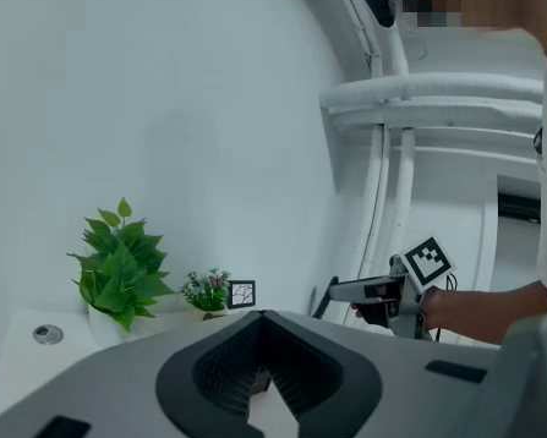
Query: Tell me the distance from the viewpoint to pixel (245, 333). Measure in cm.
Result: about 8.5 cm
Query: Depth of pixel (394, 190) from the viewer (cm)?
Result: about 107.9 cm
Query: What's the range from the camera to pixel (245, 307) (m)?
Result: about 0.738 m
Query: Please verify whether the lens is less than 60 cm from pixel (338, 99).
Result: no
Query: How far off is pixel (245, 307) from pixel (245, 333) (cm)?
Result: about 73.6 cm
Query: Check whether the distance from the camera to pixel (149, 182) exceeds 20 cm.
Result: yes
